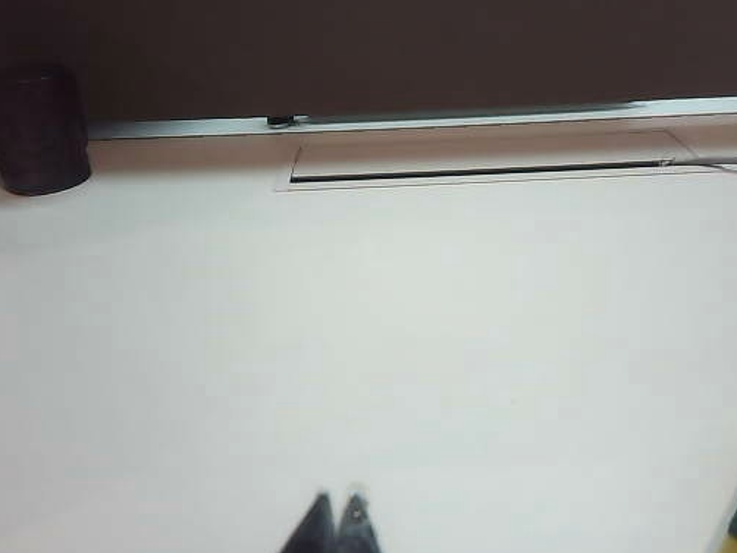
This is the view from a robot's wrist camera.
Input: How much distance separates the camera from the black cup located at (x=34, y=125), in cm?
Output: 56.3 centimetres
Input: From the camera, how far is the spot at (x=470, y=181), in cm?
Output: 58.3 centimetres
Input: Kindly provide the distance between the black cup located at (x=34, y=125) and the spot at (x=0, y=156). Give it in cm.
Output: 4.0 centimetres
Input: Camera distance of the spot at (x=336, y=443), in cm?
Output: 31.2 centimetres
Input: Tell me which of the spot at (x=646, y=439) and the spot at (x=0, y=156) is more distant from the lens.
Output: the spot at (x=0, y=156)
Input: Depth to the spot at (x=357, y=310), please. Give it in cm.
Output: 40.9 centimetres
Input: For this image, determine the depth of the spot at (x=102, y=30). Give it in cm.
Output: 62.8 centimetres
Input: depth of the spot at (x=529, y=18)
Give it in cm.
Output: 61.6 centimetres
